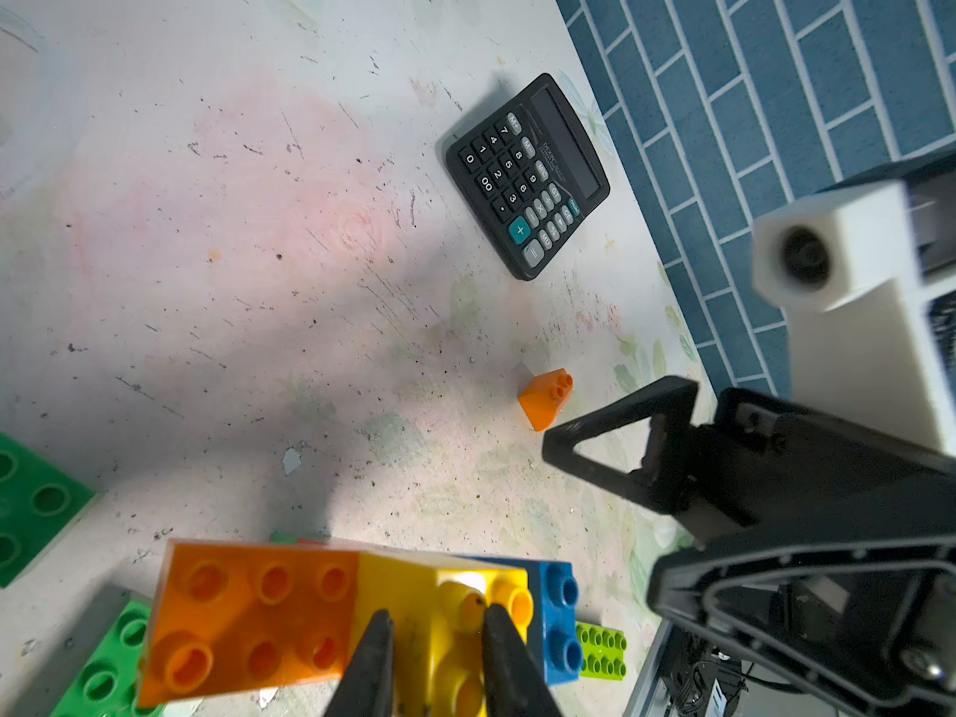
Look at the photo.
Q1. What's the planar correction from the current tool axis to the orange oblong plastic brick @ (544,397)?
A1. The in-plane displacement from the gripper axis to the orange oblong plastic brick @ (544,397) amounts to 8.1 centimeters right and 5.8 centimeters down.

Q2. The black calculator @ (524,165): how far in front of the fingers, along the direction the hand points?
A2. Estimated 32.3 centimeters.

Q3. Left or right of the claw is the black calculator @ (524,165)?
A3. Right, judging by the image.

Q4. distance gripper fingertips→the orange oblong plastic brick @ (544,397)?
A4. The fingertips are 22.9 centimeters from the orange oblong plastic brick @ (544,397).

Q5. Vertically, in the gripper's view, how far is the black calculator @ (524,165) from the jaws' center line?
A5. About 8.9 centimeters up.

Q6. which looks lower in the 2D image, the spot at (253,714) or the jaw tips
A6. In the 2D image, the spot at (253,714) appears lower than the jaw tips.

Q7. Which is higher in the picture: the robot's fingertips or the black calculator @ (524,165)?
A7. In the picture, the black calculator @ (524,165) appears higher than the robot's fingertips.

